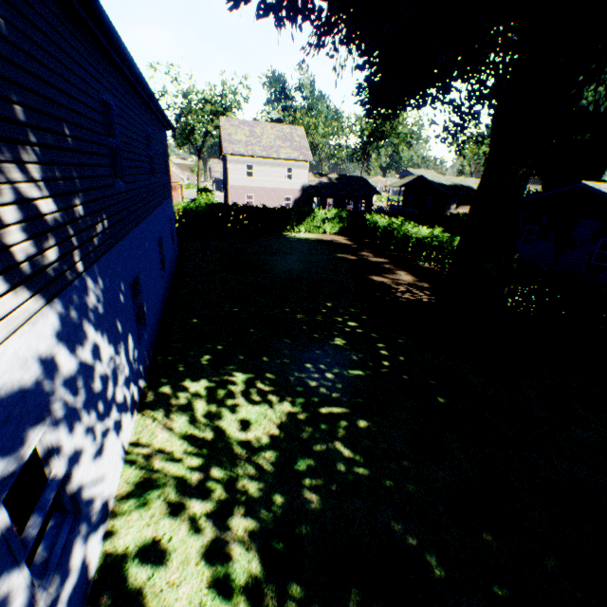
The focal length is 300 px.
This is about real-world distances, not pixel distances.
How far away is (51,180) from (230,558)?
207 inches

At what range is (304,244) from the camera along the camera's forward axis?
961 inches

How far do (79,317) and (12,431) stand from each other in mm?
1727

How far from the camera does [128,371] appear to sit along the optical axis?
606 centimetres

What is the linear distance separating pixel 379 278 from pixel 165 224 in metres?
11.2

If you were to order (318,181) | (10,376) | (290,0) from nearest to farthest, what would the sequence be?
1. (10,376)
2. (290,0)
3. (318,181)

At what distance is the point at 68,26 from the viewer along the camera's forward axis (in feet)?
13.5

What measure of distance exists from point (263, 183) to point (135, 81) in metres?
32.7

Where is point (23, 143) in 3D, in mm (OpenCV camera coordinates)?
(-2658, -1516, 2879)

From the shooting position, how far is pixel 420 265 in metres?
20.5

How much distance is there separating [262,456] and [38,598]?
3.43 m

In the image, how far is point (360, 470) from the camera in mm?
5586

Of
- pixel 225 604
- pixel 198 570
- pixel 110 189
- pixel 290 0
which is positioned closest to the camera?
pixel 225 604

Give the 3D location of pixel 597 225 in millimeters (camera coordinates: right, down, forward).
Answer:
(18633, -4967, 19266)

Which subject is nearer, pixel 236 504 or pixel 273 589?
pixel 273 589

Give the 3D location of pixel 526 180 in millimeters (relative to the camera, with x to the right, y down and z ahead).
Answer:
(6968, -3832, 9469)

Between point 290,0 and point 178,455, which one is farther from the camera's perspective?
point 290,0

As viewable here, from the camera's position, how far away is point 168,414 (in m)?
6.54

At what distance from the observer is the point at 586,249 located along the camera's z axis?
65.2ft

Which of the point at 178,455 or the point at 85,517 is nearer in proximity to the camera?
the point at 85,517

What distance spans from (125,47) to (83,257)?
4.13 metres

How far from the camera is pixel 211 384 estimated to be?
24.8ft

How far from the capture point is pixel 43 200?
3.18 metres
